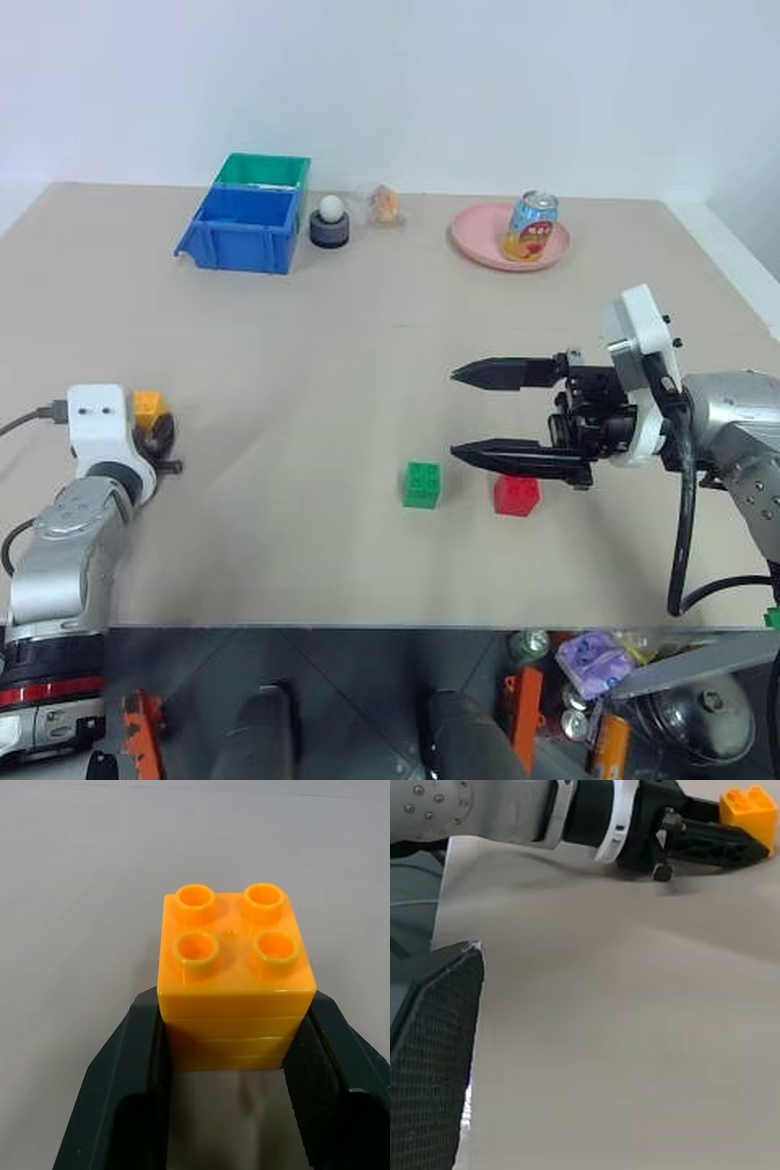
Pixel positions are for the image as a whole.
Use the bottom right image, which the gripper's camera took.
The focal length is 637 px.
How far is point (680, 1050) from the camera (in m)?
0.299
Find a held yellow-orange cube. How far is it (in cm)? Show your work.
Pixel: (748, 812)
Edges: (724, 793), (777, 829)
Size in pixels = sqrt((777 - 724)^2 + (829 - 793)^2) = 64 px
Real size: about 4.2 cm
Distance from the camera = focal length * real size / size in pixels = 637 * 4.2 / 64 = 41.8 cm
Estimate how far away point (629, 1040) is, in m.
0.305
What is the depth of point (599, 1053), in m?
0.299
